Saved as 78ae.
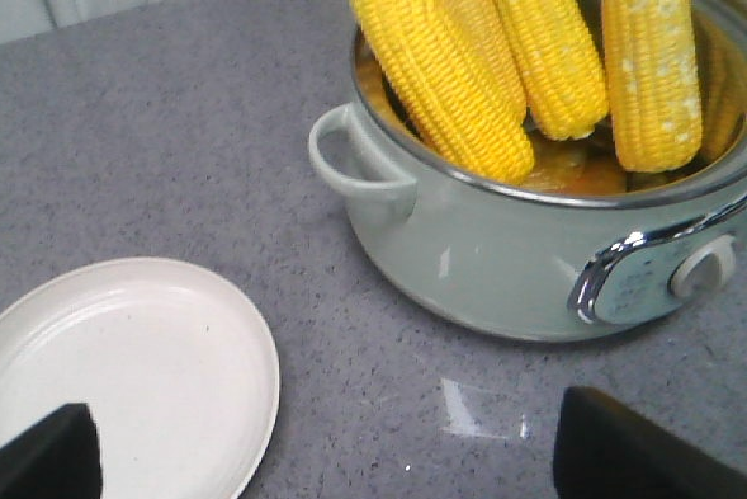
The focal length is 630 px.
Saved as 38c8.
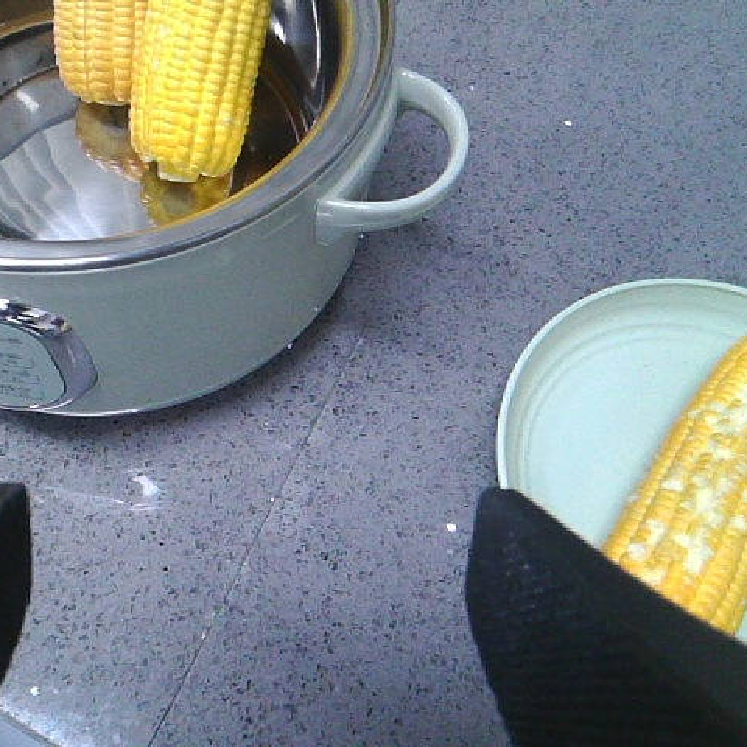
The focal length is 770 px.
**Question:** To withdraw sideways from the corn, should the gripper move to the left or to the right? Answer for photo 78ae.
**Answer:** left

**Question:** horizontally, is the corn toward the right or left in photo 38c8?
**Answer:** left

